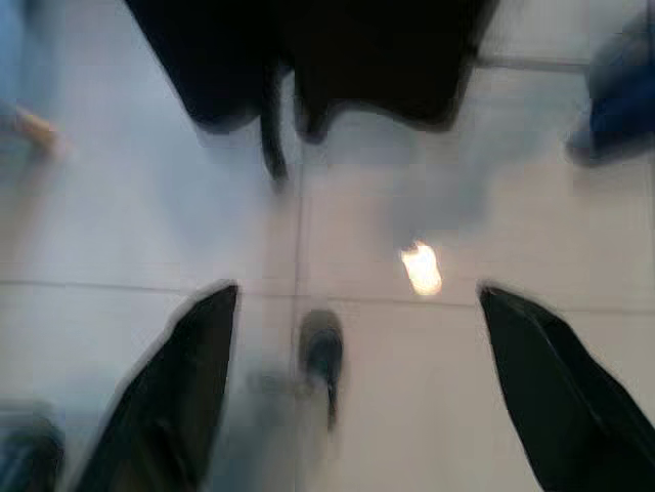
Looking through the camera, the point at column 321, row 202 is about 70.2 cm away.
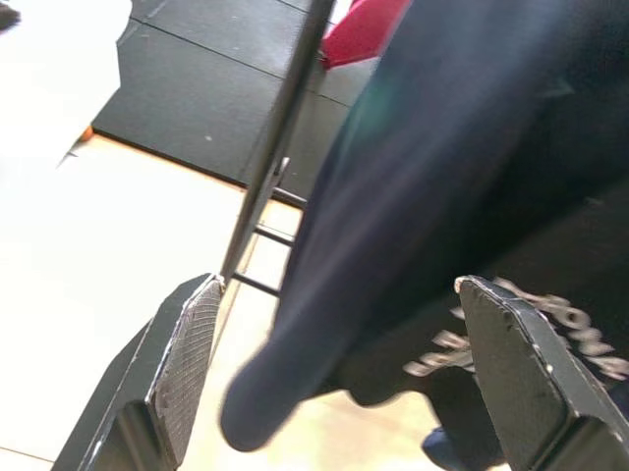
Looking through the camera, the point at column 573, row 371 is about 7.1 cm away.
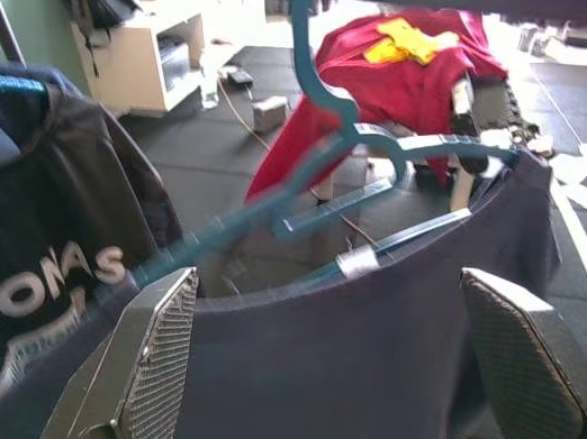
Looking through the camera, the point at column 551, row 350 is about 7.6 cm away.
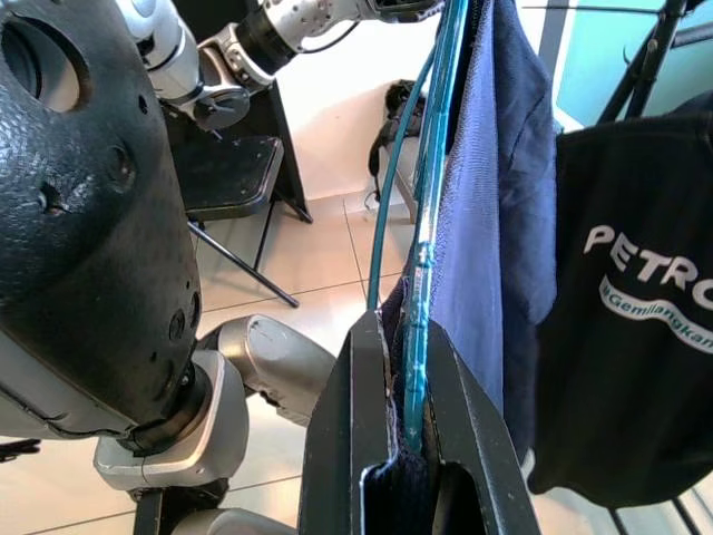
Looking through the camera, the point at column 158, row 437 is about 34.1 cm away.
